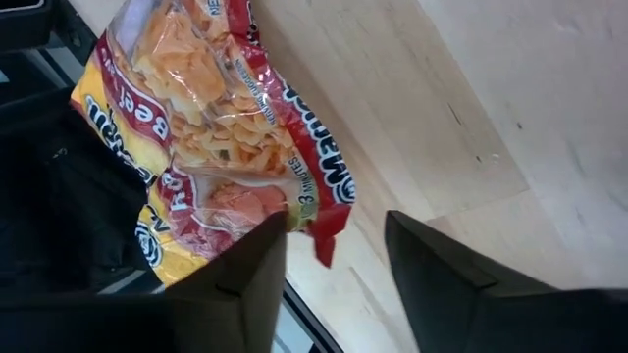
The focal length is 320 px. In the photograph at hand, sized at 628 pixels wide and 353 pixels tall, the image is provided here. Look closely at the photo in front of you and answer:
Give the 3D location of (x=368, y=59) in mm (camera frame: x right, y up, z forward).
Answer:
(20, 41, 112)

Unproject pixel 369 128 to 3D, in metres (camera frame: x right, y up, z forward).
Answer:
(0.022, 0.018, 0.125)

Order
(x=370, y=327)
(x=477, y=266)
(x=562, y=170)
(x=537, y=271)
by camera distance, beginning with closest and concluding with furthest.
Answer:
1. (x=477, y=266)
2. (x=562, y=170)
3. (x=537, y=271)
4. (x=370, y=327)

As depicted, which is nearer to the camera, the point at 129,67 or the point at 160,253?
the point at 129,67

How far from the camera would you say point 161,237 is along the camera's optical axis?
0.431 ft

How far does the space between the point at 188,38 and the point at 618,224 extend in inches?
5.89

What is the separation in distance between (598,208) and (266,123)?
0.109 metres

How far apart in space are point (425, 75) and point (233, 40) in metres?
0.064

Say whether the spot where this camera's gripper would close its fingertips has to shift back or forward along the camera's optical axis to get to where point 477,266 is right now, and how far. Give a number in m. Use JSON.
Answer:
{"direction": "back", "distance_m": 0.040}

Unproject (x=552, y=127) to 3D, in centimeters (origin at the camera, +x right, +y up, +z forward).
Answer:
(7.3, 1.4, 9.6)

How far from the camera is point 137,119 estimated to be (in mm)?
118

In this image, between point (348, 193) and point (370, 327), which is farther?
point (370, 327)

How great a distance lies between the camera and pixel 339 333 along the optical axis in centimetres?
20.6

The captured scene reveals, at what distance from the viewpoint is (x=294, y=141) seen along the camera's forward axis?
10.3 centimetres

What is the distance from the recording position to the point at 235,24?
0.342ft

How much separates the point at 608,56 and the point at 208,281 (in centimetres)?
11.2

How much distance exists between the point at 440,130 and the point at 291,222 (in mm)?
61

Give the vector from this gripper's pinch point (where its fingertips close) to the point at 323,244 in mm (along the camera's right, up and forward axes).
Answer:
(-7, -5, 1)

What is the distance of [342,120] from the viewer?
0.423 feet

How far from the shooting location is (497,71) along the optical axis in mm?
96

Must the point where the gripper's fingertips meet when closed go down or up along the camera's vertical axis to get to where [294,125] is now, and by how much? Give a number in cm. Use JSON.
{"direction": "up", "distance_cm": 3.4}

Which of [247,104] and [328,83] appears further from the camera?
[328,83]

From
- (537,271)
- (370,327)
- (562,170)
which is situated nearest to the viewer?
(562,170)

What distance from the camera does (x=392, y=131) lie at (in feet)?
0.398

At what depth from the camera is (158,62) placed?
0.348 ft

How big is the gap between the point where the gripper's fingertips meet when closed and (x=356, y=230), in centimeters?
4.8

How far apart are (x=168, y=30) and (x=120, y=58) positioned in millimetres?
23
